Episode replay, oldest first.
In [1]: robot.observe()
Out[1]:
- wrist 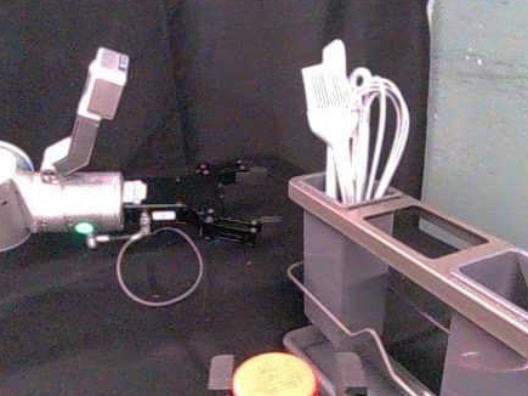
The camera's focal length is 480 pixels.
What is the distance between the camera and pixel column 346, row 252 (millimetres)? 336 mm
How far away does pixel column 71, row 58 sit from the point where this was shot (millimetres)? 763 mm
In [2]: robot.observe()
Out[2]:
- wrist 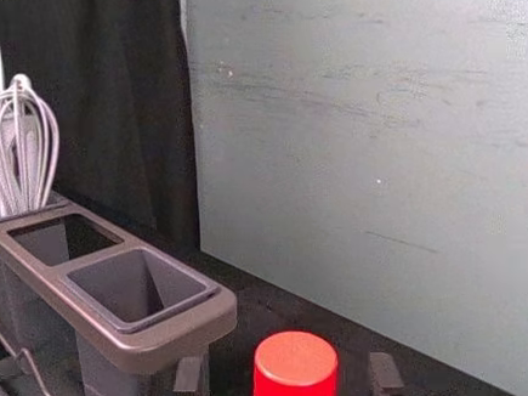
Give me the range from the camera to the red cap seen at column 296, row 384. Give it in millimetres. 154 mm
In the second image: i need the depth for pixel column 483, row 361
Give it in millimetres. 731 mm
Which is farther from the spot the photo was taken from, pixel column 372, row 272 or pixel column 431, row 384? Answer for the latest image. pixel column 372, row 272
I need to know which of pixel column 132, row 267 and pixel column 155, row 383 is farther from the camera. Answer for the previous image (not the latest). pixel column 132, row 267
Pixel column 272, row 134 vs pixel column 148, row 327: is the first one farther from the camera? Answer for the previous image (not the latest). yes
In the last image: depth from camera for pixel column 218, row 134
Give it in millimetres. 977 mm
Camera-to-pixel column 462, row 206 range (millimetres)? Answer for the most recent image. 690 mm
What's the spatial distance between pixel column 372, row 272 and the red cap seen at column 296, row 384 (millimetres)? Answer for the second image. 694 mm
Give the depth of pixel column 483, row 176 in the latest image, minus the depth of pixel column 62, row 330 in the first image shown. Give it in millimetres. 200 mm
